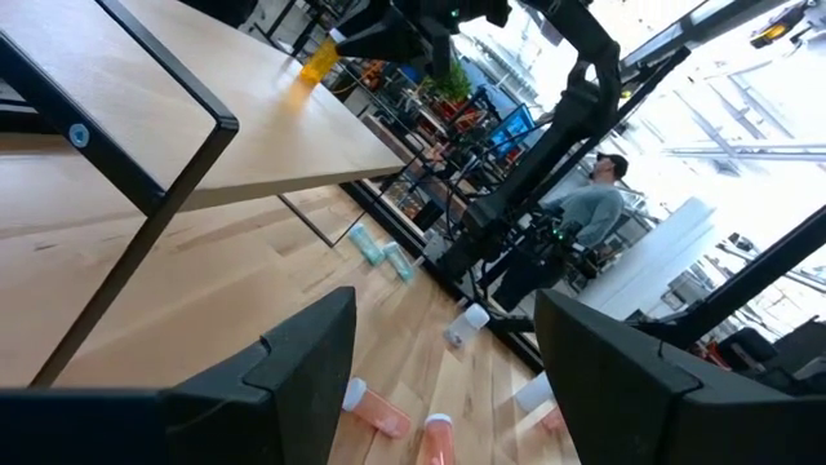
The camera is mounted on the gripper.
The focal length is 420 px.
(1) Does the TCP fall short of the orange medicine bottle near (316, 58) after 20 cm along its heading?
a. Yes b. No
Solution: a. Yes
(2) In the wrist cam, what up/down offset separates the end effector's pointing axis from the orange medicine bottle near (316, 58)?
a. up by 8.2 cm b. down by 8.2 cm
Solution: a. up by 8.2 cm
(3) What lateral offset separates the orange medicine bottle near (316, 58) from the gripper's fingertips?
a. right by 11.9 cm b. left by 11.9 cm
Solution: b. left by 11.9 cm
